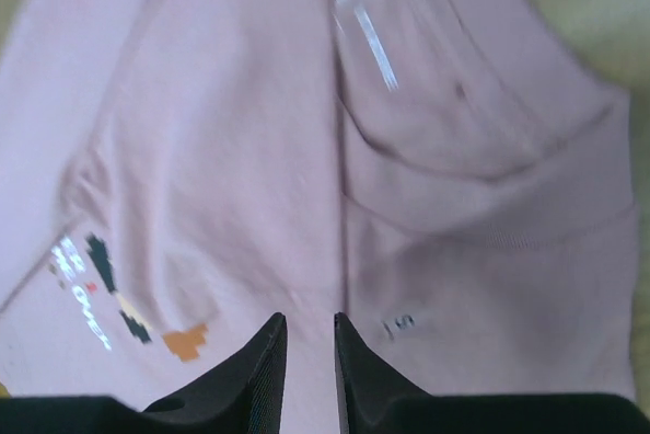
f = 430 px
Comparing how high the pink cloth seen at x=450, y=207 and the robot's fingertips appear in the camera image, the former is higher.
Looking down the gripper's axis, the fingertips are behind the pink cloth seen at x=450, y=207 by 32 mm.
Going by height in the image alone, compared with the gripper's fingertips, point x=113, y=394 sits lower.
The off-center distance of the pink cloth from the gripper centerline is 50 mm to the right.
